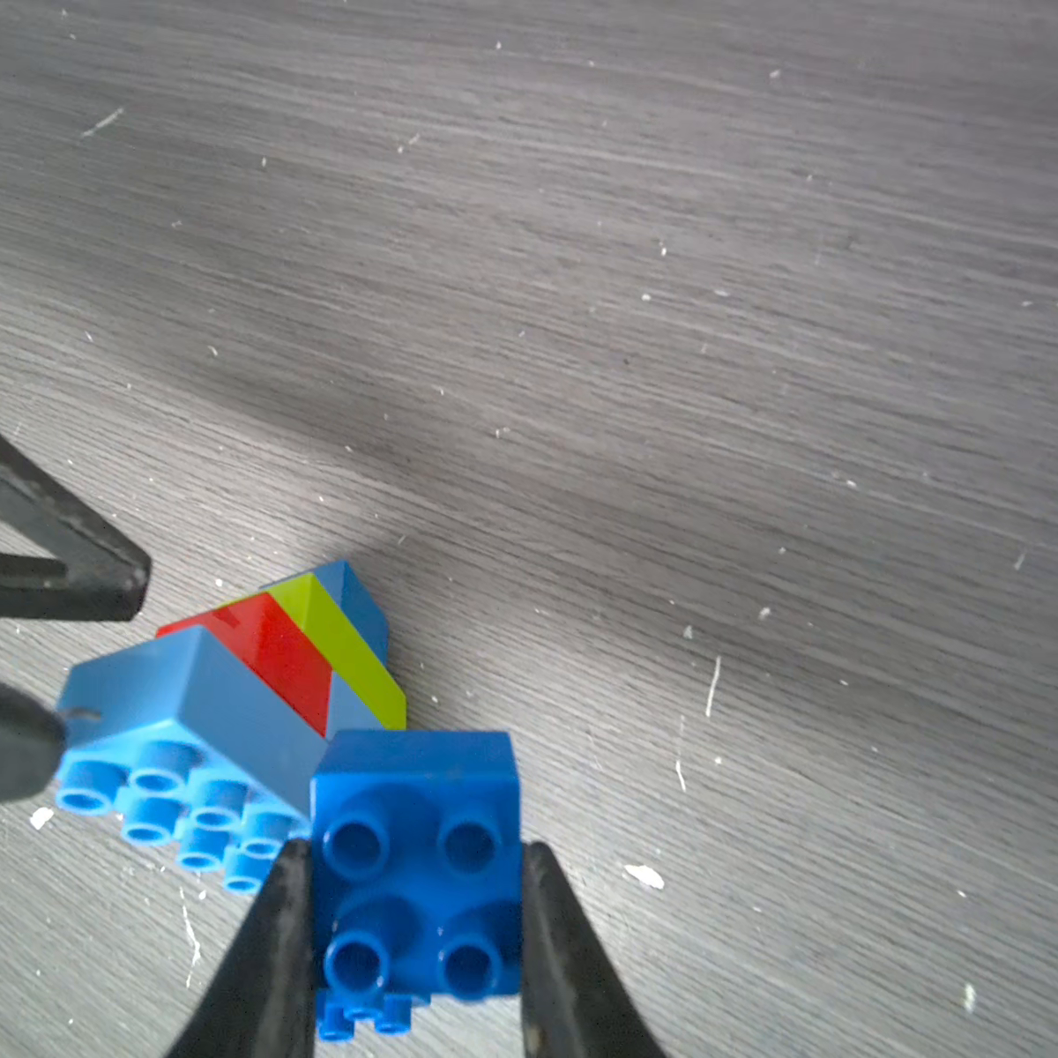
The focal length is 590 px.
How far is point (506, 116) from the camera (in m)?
0.20
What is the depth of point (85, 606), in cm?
12.5
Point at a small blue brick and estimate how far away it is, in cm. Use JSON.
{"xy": [417, 795], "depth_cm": 8.2}
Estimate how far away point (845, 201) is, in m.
0.17
